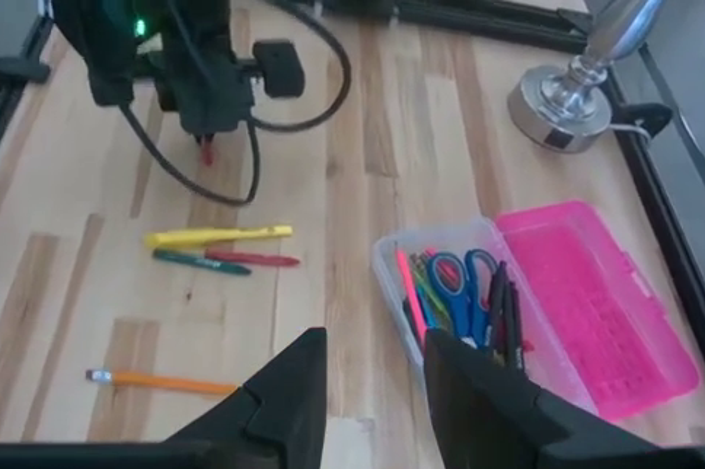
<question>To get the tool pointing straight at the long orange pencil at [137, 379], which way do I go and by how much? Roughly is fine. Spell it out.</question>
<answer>sixteen centimetres left / sixteen centimetres down</answer>
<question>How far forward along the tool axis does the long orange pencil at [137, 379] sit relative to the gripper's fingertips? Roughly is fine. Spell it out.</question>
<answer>twenty-two centimetres</answer>
